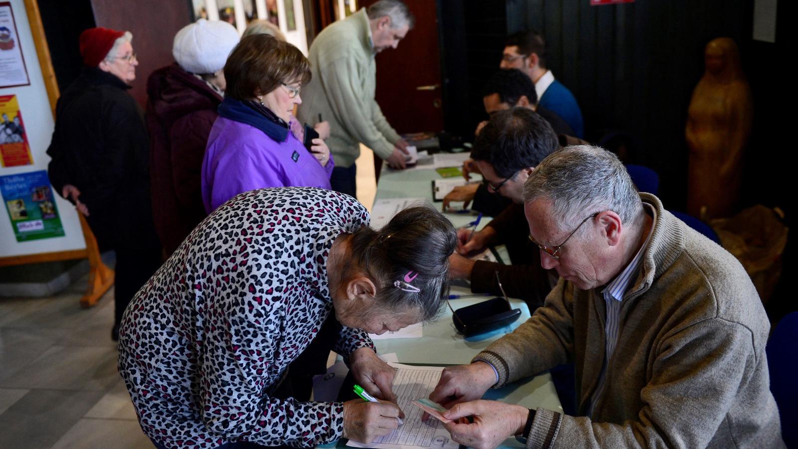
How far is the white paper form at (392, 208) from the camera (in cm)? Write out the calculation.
Edges: (372, 227), (423, 199)
Actual span: about 29.9 cm
Apparent span = sqrt((423 - 372)^2 + (227 - 199)^2) = 58 px
Focal length: about 630 px
Distance = focal length * actual span / apparent span = 630 * 29.9 / 58 = 324.8 cm
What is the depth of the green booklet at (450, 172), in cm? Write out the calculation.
Edges: (436, 172), (461, 170)
Actual span: about 15.2 cm
Apparent span = sqrt((461 - 436)^2 + (172 - 170)^2) = 25 px
Distance = focal length * actual span / apparent span = 630 * 15.2 / 25 = 383.0 cm
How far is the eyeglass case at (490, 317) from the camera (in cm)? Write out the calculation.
Edges: (455, 327), (519, 308)
Actual span: about 20.4 cm
Apparent span = sqrt((519 - 455)^2 + (327 - 308)^2) = 67 px
Distance = focal length * actual span / apparent span = 630 * 20.4 / 67 = 191.8 cm
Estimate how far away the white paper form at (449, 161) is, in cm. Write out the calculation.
Edges: (433, 160), (469, 158)
Actual span: about 24.5 cm
Apparent span = sqrt((469 - 433)^2 + (160 - 158)^2) = 36 px
Distance = focal length * actual span / apparent span = 630 * 24.5 / 36 = 428.8 cm
